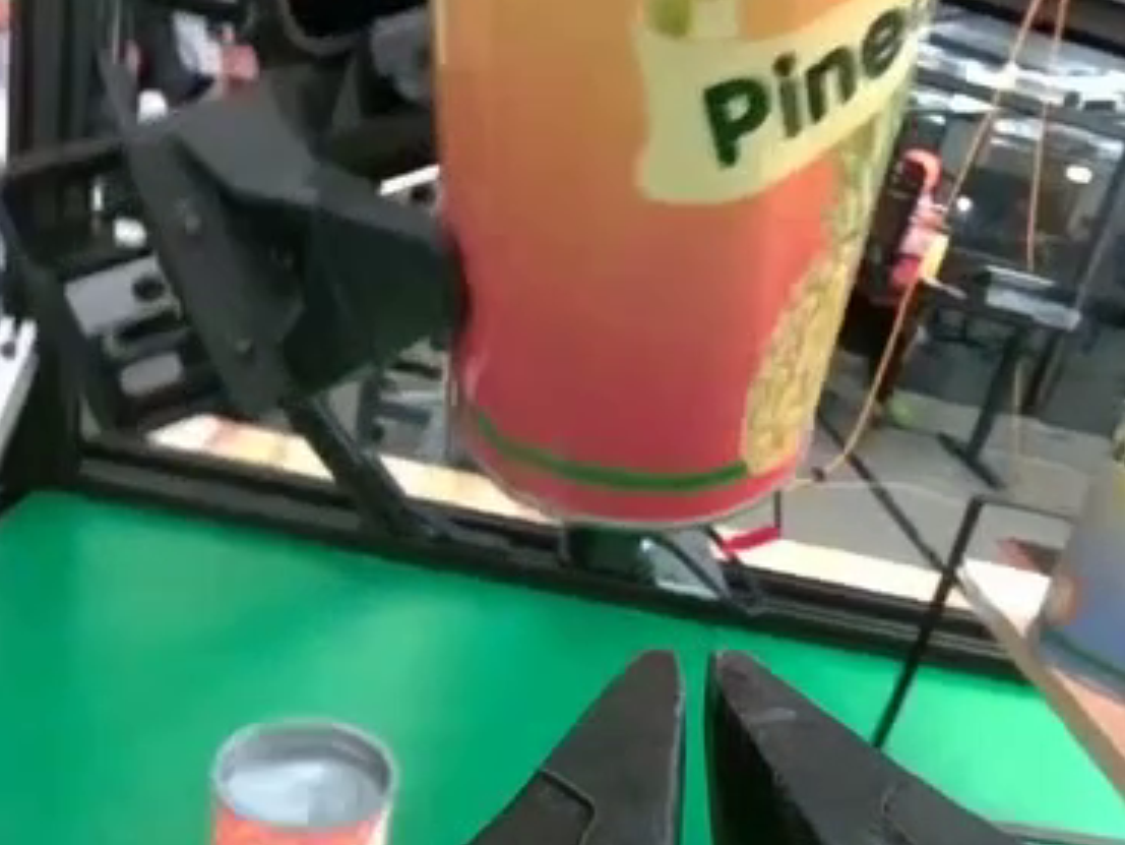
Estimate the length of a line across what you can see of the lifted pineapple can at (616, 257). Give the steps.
Real span ~ 5.8 cm
Edges: (455, 257), (861, 257)
Span in the image = 861 - 455 = 406 px
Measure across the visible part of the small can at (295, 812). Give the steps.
Real span ~ 6.0 cm
Edges: (214, 812), (391, 812)
Span in the image = 391 - 214 = 177 px
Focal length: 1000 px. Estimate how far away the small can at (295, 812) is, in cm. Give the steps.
Distance = focal length * real span / span in the image = 1000 * 6.0 / 177 = 33.9 cm
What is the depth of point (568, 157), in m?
0.123
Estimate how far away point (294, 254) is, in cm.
18.6
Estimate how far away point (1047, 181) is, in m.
4.265
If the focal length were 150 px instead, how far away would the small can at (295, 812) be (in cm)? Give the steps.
Distance = focal length * real span / span in the image = 150 * 6.0 / 177 = 5.1 cm
